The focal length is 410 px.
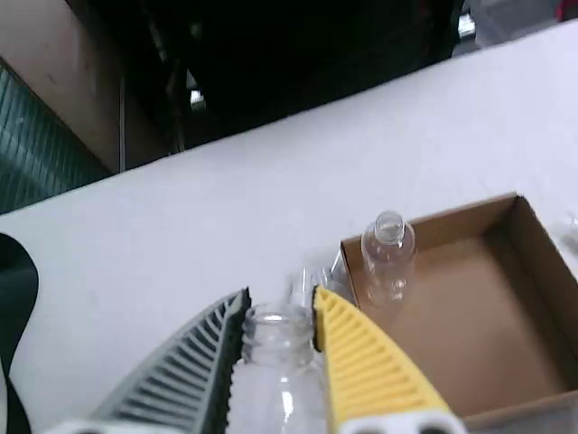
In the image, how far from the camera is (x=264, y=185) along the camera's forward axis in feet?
1.505

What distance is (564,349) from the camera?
12.32 inches

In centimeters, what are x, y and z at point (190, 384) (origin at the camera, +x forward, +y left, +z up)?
(8.7, 2.1, -3.5)

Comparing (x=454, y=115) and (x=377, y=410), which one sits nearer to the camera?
(x=377, y=410)

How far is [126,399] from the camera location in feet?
0.265

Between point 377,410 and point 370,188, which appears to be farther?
point 370,188

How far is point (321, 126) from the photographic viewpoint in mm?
492

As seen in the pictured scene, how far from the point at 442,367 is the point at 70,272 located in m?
0.382

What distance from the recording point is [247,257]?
0.412m

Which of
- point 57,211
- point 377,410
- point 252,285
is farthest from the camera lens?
point 57,211

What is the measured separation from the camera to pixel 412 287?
362 millimetres

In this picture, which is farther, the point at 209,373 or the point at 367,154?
the point at 367,154

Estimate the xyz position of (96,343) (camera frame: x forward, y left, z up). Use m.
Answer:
(0.393, 0.187, -0.120)

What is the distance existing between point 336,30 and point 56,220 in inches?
17.21

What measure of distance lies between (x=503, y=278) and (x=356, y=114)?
0.250 metres

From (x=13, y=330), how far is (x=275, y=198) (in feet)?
0.981

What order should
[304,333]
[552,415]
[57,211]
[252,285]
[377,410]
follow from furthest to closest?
1. [57,211]
2. [252,285]
3. [552,415]
4. [304,333]
5. [377,410]

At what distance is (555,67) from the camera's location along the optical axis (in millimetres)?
475

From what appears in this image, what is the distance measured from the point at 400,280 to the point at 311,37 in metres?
0.383

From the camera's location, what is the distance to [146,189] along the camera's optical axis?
1.596 ft

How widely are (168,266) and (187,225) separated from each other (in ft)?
0.164

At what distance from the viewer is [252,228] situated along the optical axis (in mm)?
431

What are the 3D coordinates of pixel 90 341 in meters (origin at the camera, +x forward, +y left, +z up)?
(0.396, 0.193, -0.119)
